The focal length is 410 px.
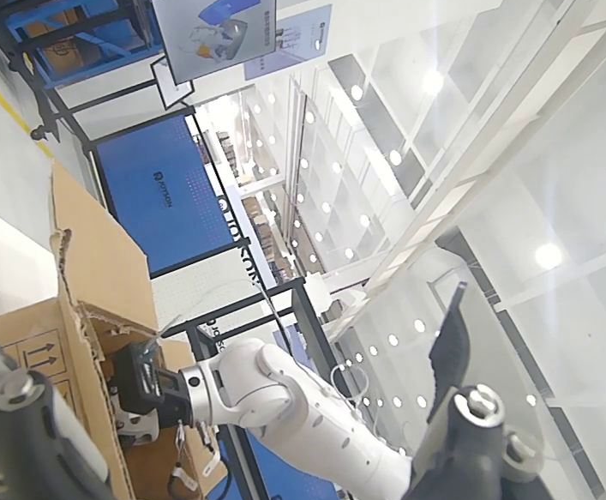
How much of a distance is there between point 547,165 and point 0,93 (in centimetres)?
550.6

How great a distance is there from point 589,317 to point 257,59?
4.679 meters

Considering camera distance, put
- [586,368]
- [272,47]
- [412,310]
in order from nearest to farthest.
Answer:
[272,47] → [586,368] → [412,310]

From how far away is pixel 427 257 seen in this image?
6.597 m

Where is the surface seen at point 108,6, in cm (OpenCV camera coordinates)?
(-124.7, -157.6, 254.5)

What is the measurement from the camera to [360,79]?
5416mm

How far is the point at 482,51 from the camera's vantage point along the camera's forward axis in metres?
4.718

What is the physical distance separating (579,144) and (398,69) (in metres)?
2.192

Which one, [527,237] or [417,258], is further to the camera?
[417,258]

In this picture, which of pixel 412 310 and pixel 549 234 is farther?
pixel 412 310

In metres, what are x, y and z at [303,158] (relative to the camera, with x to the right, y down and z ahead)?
(0.005, -1.354, 6.188)

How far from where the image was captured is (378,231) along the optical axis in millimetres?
6378

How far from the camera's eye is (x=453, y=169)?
544.0cm

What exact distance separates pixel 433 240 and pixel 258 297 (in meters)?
5.724

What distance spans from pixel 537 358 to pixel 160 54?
19.147 feet

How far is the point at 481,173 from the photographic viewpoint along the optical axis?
224.25 inches

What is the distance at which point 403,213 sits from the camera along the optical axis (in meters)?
6.120

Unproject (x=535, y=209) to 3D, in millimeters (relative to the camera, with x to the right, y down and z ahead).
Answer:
(2884, -498, 5388)

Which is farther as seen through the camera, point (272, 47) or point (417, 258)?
point (417, 258)

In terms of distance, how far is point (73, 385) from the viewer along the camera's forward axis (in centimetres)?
27.2

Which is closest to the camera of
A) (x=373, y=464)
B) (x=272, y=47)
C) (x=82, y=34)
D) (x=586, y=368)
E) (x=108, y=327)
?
(x=108, y=327)

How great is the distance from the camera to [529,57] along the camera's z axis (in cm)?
450.4

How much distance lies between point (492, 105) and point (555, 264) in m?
2.093
